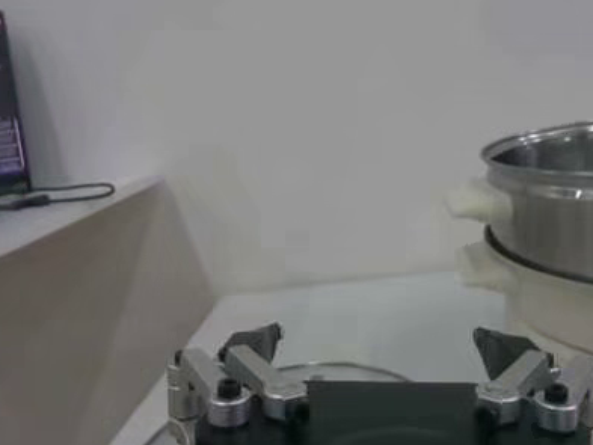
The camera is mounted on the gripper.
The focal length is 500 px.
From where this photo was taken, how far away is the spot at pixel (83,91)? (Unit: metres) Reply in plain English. The depth is 0.801 metres.
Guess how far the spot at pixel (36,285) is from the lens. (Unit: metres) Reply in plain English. It's roughly 0.893 metres from the lens.
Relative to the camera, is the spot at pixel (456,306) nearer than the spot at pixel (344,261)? yes
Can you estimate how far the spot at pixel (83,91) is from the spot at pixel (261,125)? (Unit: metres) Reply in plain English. They're about 0.283 metres apart.
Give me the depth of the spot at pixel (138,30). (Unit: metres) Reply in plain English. Roughly 0.763 metres.
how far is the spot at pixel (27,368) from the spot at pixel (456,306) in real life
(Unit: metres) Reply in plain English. It comes to 0.761 metres.
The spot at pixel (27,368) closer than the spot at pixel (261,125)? no
